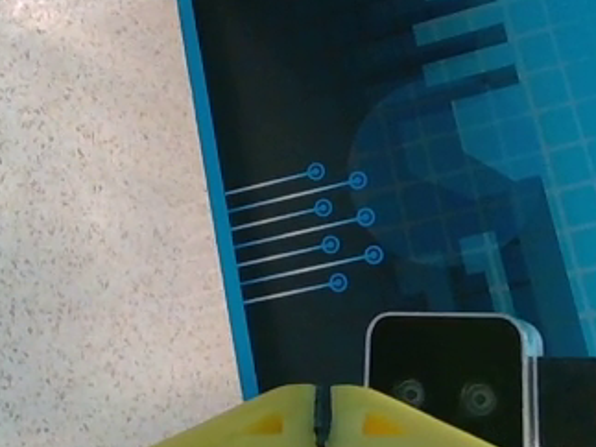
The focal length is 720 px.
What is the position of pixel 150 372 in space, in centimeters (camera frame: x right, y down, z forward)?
(-9.9, 9.9, 49.5)

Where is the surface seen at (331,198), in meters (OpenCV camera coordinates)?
(0.033, -0.025, 0.708)

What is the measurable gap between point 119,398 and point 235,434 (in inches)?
15.54

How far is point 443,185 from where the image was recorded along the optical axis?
0.68 m

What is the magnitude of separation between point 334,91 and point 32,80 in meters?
0.35

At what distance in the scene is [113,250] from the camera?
483mm

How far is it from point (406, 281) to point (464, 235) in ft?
0.23

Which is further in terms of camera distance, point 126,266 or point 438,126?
point 438,126

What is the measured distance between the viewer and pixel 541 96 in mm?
656

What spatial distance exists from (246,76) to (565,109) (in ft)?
1.05

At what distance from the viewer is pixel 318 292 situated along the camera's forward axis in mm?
702

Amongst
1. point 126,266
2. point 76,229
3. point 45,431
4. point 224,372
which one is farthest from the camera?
point 224,372

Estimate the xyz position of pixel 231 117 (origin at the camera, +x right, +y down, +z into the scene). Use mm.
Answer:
(-69, -111, 747)

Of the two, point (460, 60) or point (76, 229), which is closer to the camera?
point (76, 229)

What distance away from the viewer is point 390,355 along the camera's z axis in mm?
196

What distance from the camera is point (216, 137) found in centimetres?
75.0

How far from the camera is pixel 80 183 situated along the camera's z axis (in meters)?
0.46

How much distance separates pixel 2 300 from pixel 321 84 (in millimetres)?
435

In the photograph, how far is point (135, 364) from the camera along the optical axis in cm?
47.8

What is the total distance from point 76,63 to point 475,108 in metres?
0.37

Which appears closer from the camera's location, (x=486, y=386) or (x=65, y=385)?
(x=486, y=386)

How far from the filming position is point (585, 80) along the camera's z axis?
64.5cm

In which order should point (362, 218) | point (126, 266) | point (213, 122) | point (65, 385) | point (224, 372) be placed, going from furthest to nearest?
point (213, 122) → point (362, 218) → point (224, 372) → point (126, 266) → point (65, 385)
